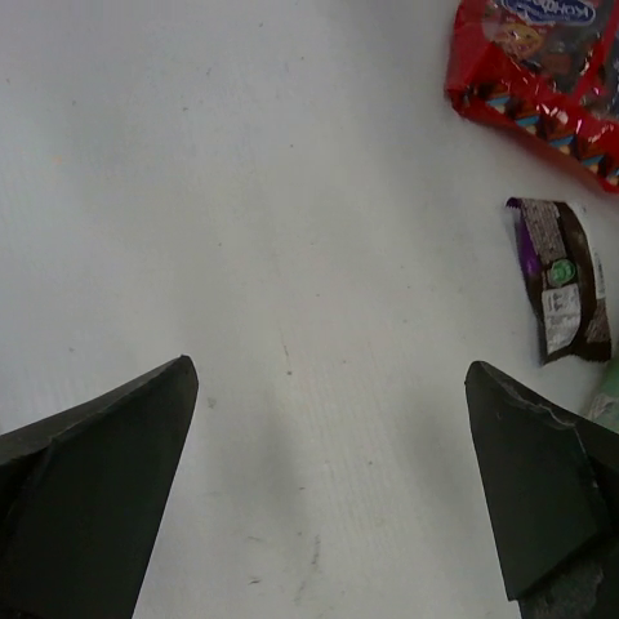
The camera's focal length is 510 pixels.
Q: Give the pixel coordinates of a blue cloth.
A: I'd need a view that shows the blue cloth, and this one doesn't.
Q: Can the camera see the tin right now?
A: No.
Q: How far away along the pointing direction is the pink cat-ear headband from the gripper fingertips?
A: I can't find the pink cat-ear headband in this picture.
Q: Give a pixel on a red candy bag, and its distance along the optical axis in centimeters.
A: (583,78), 35.8 centimetres
